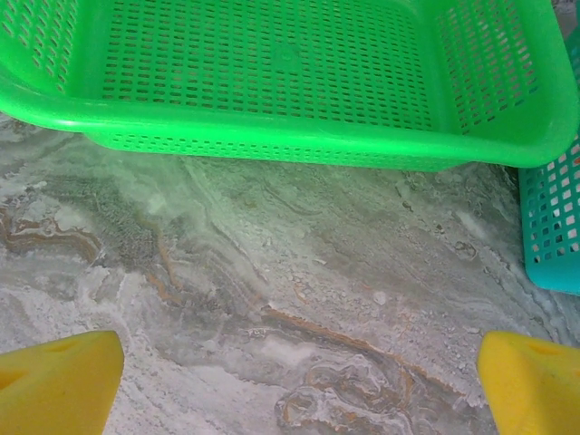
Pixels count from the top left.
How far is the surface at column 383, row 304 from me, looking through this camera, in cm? 27 centimeters
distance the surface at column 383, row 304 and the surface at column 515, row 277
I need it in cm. 13 centimeters
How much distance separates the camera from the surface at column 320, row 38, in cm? 32 centimeters
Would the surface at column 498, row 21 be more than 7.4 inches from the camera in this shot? Yes
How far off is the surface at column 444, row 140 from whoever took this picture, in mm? 202 millimeters
